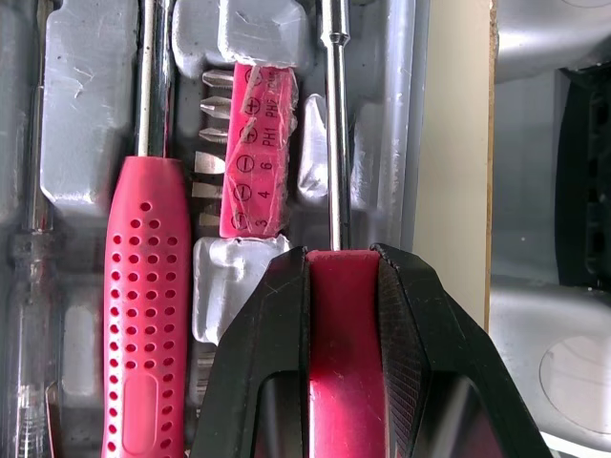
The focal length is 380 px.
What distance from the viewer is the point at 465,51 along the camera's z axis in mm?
127

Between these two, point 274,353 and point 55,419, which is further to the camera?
point 55,419

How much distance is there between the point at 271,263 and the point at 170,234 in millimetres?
33

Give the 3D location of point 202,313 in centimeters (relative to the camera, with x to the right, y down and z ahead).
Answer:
(-3.0, 2.5, 10.9)

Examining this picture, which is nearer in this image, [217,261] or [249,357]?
[249,357]

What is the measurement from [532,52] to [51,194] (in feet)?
0.966

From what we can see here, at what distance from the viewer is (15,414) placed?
96 mm

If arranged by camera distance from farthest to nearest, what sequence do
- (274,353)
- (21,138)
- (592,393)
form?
1. (592,393)
2. (21,138)
3. (274,353)

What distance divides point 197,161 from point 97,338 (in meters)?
0.057

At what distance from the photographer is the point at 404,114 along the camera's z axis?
111 millimetres

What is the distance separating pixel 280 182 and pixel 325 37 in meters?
0.043

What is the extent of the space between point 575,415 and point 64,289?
0.271 m

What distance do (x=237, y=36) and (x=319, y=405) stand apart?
95mm

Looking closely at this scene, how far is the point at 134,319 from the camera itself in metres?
0.103

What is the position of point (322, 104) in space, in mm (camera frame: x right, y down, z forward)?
(4, -35, 107)

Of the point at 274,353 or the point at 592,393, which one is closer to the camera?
the point at 274,353

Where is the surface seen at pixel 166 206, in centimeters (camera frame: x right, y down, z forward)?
(-3.9, -0.6, 10.3)

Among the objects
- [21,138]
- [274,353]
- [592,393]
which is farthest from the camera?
[592,393]

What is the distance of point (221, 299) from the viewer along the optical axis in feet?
0.357

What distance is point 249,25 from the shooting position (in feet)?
0.330

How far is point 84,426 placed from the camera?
0.105 m

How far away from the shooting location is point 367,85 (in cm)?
11.1

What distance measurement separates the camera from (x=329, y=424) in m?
0.085
